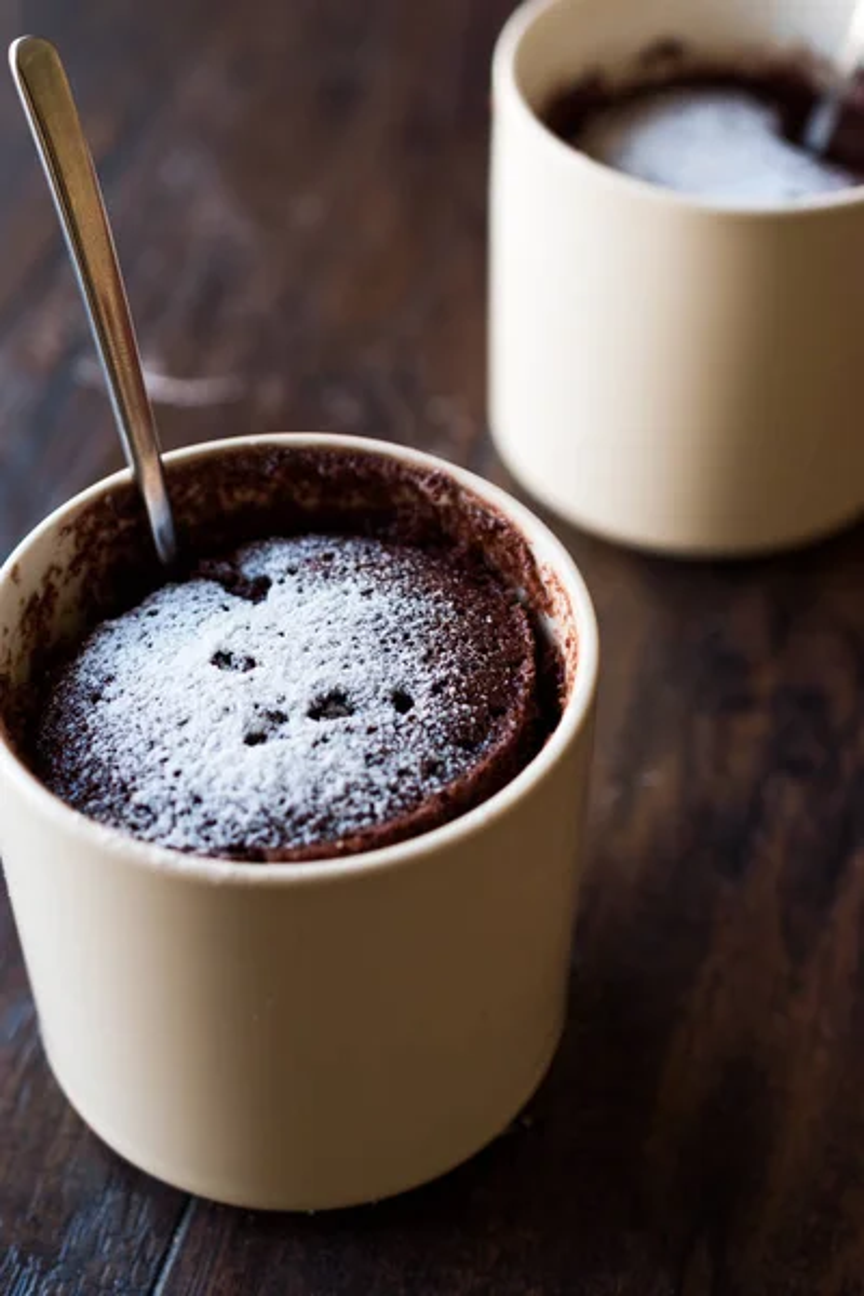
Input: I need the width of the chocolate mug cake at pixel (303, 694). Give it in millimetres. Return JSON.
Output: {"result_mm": 79}
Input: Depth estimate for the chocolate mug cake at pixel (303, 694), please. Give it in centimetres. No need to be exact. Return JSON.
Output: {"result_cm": 41}
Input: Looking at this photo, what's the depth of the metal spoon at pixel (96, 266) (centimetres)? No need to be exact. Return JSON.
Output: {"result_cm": 41}
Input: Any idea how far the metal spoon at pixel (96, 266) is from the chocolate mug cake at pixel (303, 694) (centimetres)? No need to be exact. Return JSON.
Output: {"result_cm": 7}
